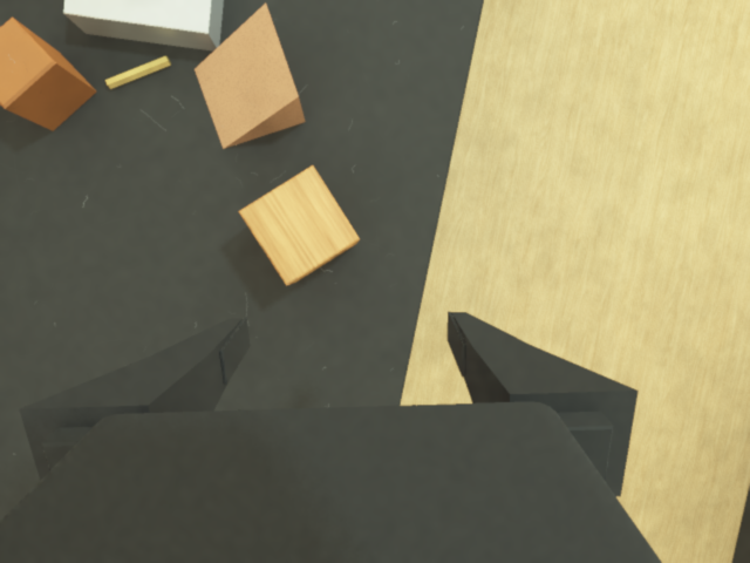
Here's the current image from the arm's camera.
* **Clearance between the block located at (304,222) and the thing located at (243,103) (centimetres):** 4.0 cm
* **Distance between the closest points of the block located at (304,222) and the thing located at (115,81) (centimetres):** 11.2 cm
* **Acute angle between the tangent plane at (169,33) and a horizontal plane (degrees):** 89 deg
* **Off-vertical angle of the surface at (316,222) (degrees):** 90 deg
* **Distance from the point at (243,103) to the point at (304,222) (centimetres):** 9.1 cm
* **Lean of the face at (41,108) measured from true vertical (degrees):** 0 deg
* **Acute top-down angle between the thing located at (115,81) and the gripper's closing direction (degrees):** 22 deg
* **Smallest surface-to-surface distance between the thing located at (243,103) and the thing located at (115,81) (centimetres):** 1.4 cm
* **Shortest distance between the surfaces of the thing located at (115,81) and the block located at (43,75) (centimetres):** 0.9 cm
